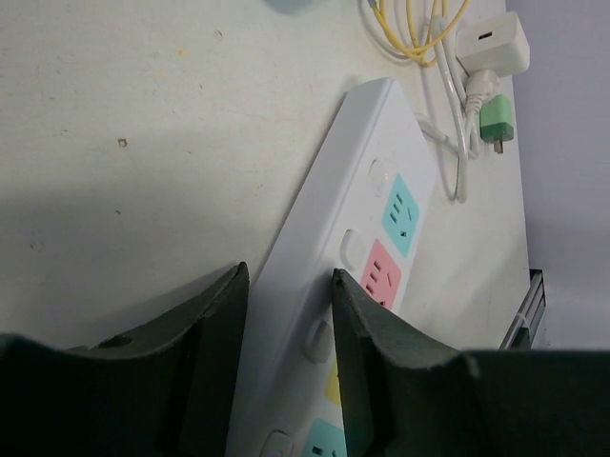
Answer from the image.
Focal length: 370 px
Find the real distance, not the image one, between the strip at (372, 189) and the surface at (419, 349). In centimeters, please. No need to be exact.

About 12 centimeters.

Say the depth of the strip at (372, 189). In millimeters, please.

About 180 millimeters.

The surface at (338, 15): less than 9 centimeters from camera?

No.

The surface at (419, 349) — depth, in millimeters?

About 71 millimeters.

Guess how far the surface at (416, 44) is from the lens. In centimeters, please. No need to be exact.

About 28 centimeters.

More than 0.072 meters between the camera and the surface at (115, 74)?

Yes.

